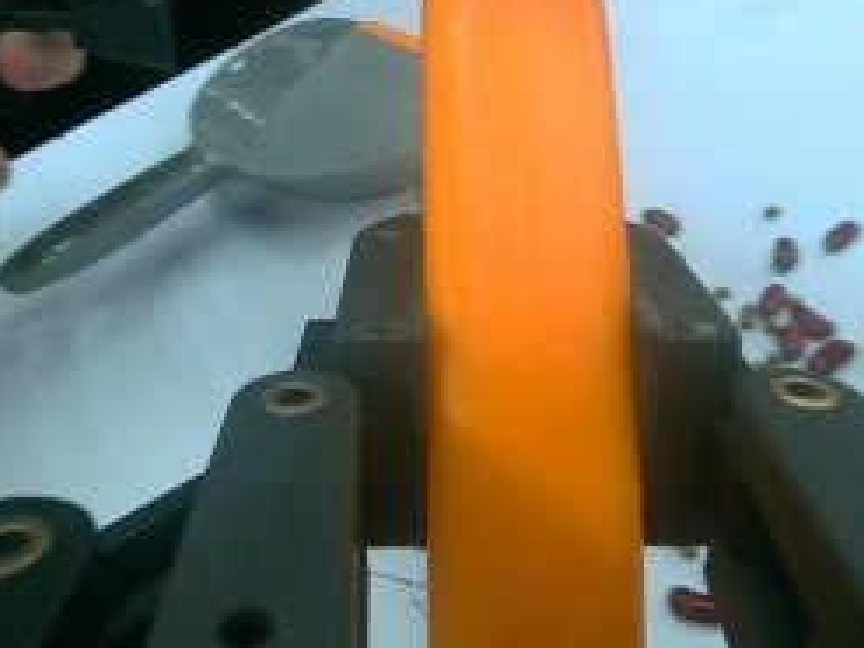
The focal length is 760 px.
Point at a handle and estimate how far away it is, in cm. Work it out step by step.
Location: (134, 208)
Edges: (4, 285), (211, 161)
Apparent size = √((211 - 4)² + (285 - 161)²) = 241 px
Actual size ≈ 10.1 cm
Distance from the camera = focal length · actual size / apparent size = 760 · 10.1 / 241 = 31.9 cm
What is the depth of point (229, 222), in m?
0.369
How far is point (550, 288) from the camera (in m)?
0.079
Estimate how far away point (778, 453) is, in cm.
6.5
